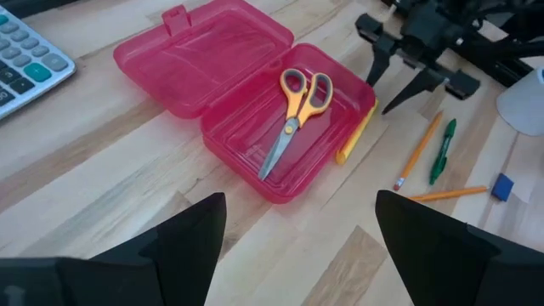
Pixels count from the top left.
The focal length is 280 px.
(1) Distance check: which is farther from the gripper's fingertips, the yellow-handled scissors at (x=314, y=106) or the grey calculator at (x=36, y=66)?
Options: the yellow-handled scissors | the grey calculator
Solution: the grey calculator
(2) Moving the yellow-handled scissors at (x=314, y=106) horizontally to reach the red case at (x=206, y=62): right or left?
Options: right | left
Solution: left
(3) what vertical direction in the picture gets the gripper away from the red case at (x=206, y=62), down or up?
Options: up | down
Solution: down
